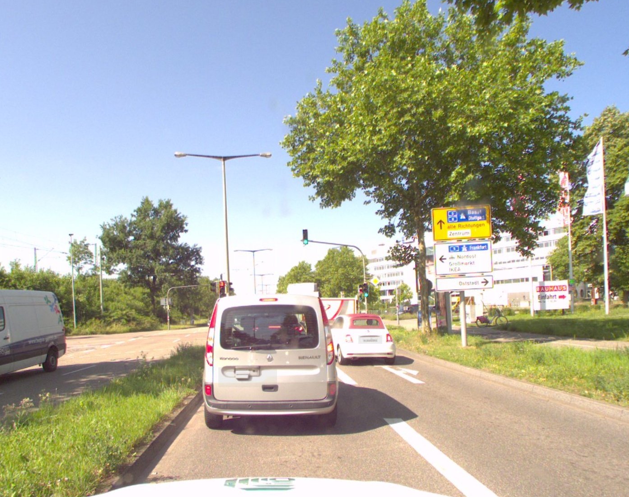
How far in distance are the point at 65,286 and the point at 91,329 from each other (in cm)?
770

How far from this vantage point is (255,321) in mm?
7266

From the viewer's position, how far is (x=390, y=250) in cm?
2067

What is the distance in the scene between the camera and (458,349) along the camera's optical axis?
15.3 meters

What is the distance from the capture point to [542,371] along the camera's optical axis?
910cm

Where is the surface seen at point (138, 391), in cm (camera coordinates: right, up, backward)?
(-288, -228, -658)

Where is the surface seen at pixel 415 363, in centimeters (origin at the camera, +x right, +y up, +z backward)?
(279, -329, -1273)

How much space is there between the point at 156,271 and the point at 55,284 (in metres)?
19.6

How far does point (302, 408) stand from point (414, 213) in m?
16.0

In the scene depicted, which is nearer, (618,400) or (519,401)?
(618,400)

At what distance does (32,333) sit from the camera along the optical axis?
38.9 feet

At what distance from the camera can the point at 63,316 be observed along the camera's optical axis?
46.2ft

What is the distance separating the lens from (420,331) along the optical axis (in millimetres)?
19782

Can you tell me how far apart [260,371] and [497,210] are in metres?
15.2

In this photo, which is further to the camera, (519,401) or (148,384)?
(519,401)

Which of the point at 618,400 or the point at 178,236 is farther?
the point at 178,236

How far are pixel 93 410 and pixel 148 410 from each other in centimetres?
75

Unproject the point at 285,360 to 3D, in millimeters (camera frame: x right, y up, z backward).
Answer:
(-377, -1368, -5313)

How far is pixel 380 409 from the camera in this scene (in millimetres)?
6735

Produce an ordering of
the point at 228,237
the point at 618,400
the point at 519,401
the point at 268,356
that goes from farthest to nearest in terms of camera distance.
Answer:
the point at 228,237
the point at 519,401
the point at 618,400
the point at 268,356

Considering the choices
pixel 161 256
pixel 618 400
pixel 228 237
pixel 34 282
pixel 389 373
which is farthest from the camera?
pixel 161 256

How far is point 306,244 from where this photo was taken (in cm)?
2435

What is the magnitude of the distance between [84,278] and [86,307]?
33.5ft
